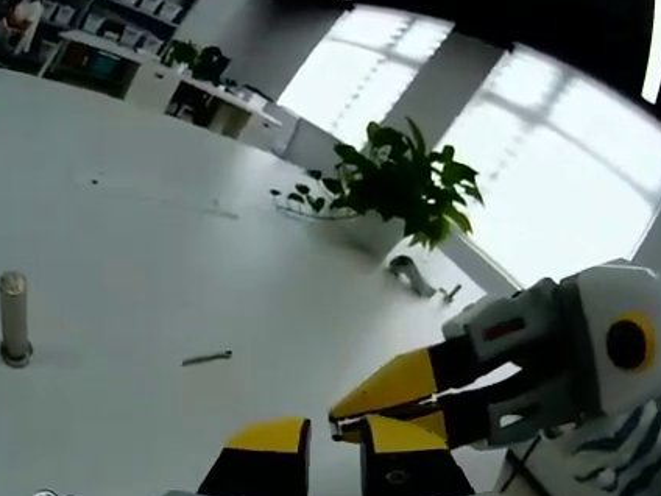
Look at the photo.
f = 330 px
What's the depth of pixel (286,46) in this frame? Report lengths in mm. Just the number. 4105
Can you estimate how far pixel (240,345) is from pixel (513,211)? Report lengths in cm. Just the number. 237.1
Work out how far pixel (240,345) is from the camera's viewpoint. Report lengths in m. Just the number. 0.303
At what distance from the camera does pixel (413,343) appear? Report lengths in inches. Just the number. 21.7
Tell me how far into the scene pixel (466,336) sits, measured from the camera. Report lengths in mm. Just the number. 137
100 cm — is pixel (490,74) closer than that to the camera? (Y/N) N
